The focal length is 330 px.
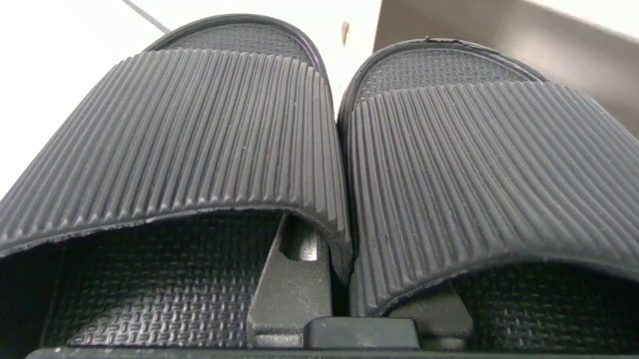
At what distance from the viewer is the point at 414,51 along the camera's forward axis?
0.429ft

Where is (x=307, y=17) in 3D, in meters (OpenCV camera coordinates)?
(-0.013, -0.178, 0.367)

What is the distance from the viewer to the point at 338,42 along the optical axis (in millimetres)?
350

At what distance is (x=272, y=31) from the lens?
131 millimetres

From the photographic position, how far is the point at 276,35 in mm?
130

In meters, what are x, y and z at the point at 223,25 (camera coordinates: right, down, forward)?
(-0.038, -0.061, 0.132)

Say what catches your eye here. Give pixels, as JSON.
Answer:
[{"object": "black slippers", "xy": [200, 140]}]

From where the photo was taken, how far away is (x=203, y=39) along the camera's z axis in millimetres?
125

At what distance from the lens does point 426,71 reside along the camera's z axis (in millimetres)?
121

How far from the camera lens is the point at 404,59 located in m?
0.127

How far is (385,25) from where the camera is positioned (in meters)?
0.305

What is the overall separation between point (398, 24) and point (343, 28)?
62 mm
